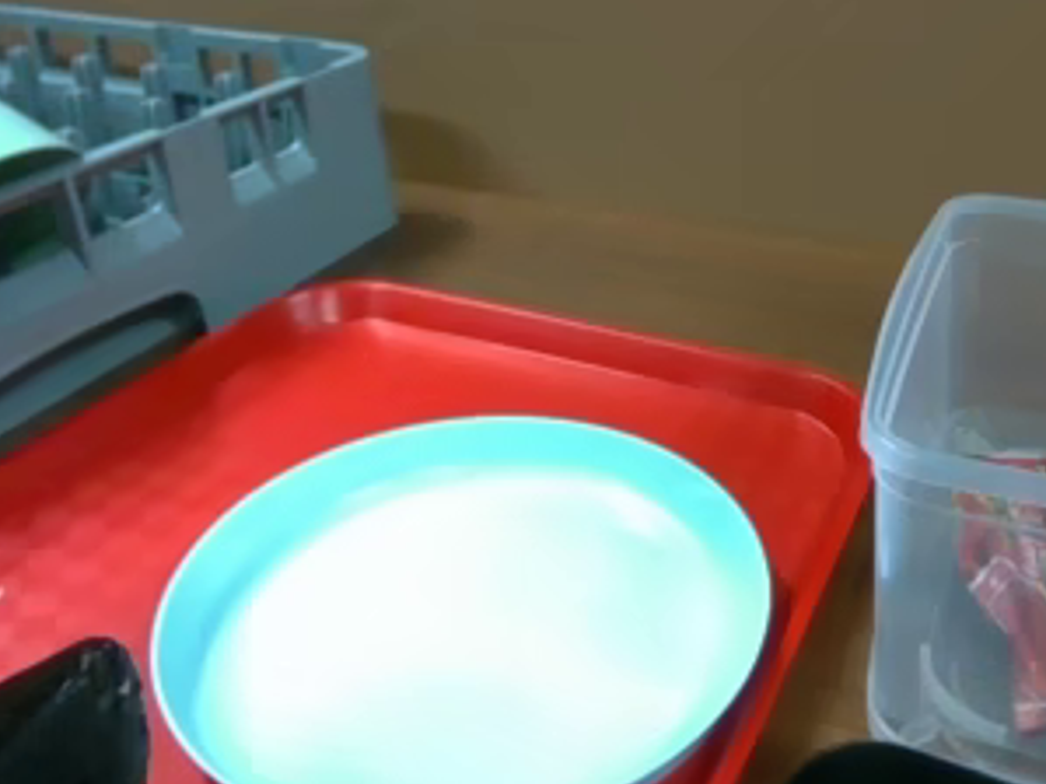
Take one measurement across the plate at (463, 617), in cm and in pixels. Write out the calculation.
True size ≈ 17.8 cm
Edges: (155, 637), (764, 637)
Size in pixels = 764 − 155 = 609 px
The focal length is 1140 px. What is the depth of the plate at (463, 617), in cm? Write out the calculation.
Depth = focal length × true size ÷ size in pixels = 1140 × 17.8 ÷ 609 = 33.3 cm
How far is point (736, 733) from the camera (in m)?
0.31
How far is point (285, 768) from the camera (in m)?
0.31
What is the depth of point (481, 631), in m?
0.36
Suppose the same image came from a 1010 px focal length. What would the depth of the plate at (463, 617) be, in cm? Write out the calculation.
Depth = focal length × true size ÷ size in pixels = 1010 × 17.8 ÷ 609 = 29.5 cm
